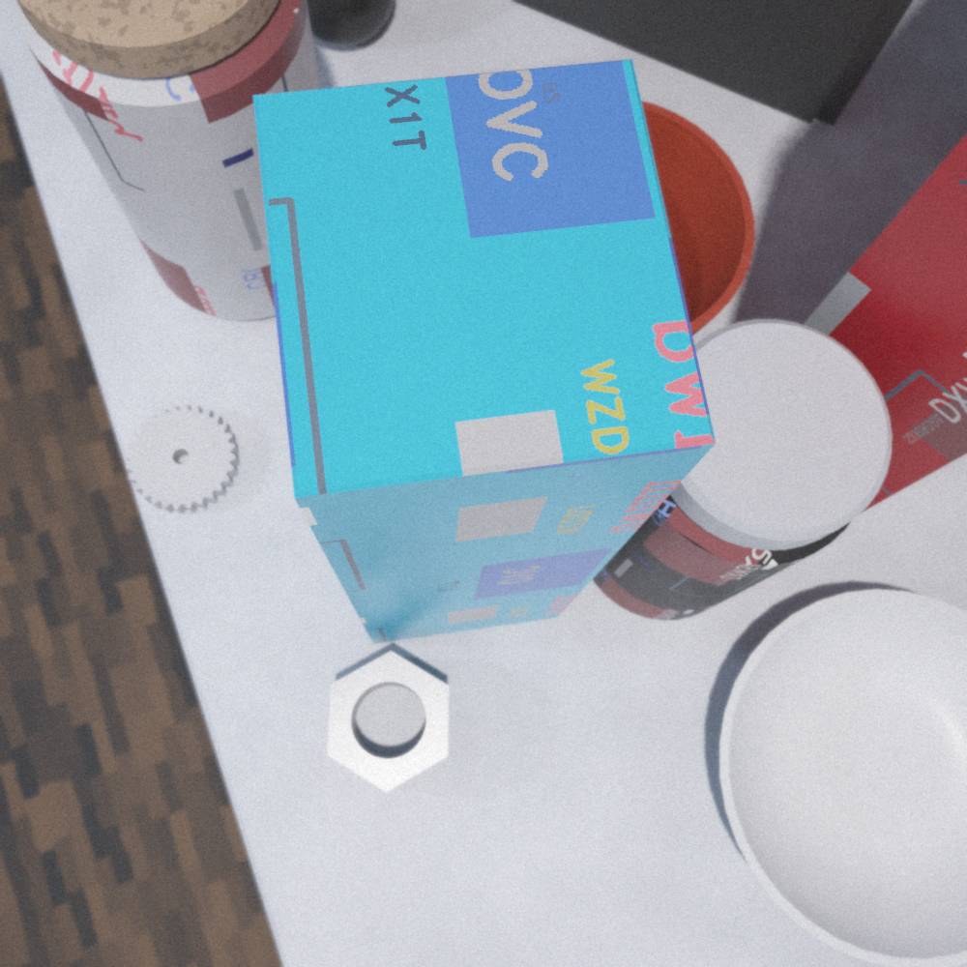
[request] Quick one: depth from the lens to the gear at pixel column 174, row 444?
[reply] 35.6 cm
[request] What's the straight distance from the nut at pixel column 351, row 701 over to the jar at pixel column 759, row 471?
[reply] 15.9 cm
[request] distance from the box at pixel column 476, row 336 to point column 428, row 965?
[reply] 24.5 cm
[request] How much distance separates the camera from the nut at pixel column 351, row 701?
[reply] 32.3 cm
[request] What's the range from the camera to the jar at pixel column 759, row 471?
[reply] 23.3 cm
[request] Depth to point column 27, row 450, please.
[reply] 117.3 cm
